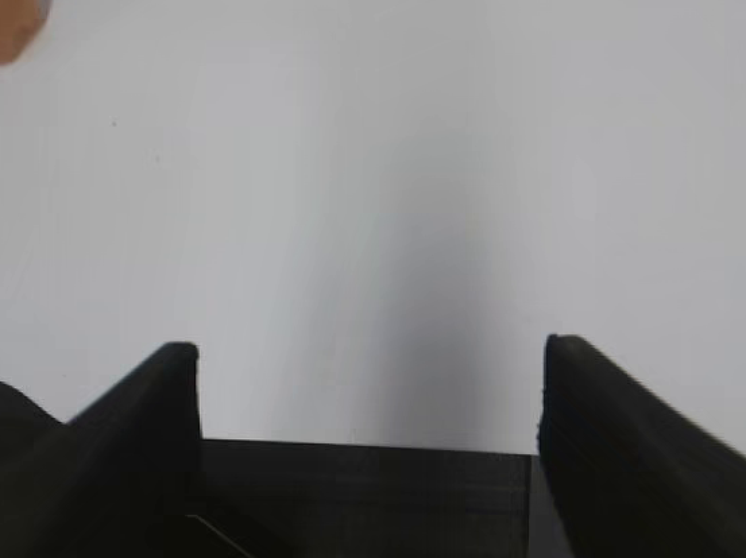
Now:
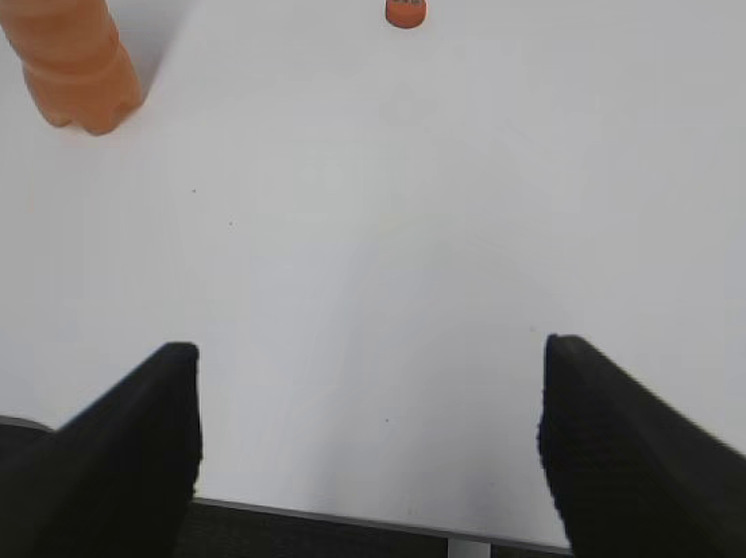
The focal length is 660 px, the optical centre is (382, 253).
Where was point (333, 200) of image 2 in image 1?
[262, 131]
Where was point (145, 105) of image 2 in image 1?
[46, 26]
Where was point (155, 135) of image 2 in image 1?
[62, 61]
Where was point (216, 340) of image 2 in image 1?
[152, 292]
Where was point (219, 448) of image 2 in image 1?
hidden
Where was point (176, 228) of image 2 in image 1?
[97, 172]
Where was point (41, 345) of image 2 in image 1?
out of view
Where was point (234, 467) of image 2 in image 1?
hidden
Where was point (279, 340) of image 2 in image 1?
[215, 288]
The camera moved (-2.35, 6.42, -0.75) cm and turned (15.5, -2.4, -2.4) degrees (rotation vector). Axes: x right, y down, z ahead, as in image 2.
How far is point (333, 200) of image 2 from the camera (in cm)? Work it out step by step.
In image 1: (262, 131)
Lens distortion: small
Corrected for the turn = (262, 131) rotated by (-15.5, 2.4, 2.4) degrees = (293, 307)
Disparity in y = 307 - 200 = 107 px
Pixels from centre = 307 - 253 = 54 px
Depth = (focal length * move down - pixels from centre * move ahead) / disparity = (660 * 6.42 - 54 * (-0.75)) / 107 = (4237.2 - (-40.5)) / 107 = 4277.7 / 107 = 40.0 cm
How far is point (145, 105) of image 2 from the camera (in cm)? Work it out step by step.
In image 1: (46, 26)
Lens distortion: small
Corrected for the turn = (46, 26) rotated by (-15.5, 2.4, 2.4) degrees = (103, 203)
Disparity in y = 203 - 105 = 98 px
Pixels from centre = 203 - 253 = -50 px
Depth = (focal length * move down - pixels from centre * move ahead) / disparity = (660 * 6.42 - (-50) * (-0.75)) / 98 = (4237.2 - 37.5) / 98 = 4199.7 / 98 = 42.9 cm
